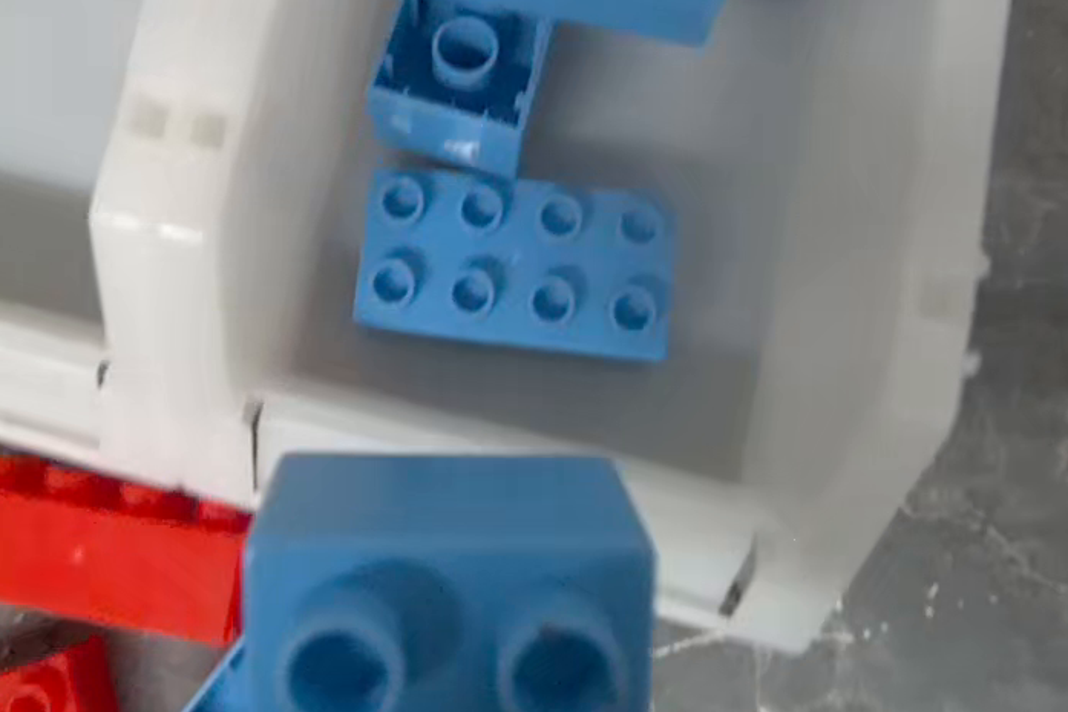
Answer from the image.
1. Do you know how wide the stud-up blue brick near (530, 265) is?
~3.1 cm
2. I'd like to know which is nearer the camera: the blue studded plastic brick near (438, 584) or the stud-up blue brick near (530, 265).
the blue studded plastic brick
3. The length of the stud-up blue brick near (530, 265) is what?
~6.2 cm
